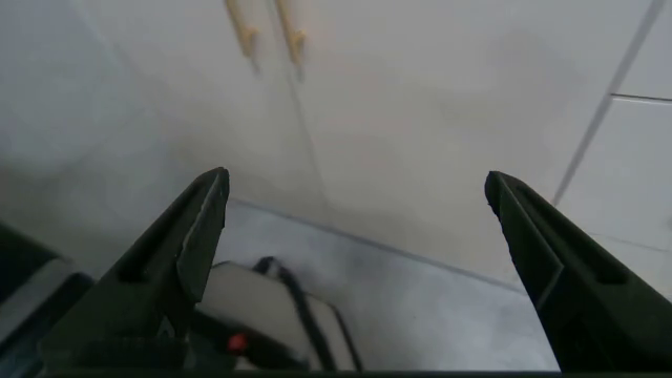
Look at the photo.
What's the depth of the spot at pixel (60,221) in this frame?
68.9 centimetres
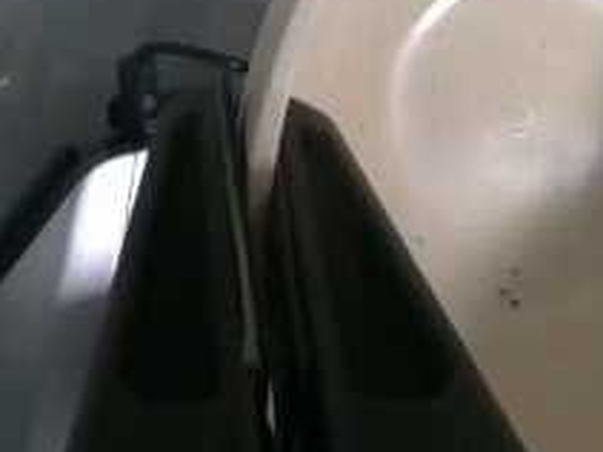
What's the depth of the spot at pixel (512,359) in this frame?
17.3 centimetres
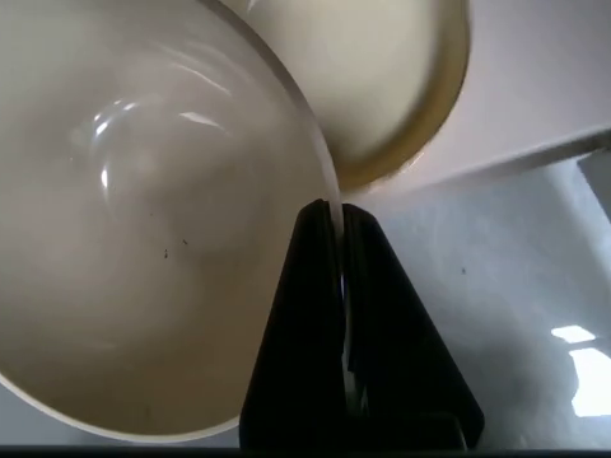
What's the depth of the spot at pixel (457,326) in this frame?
59.8 centimetres
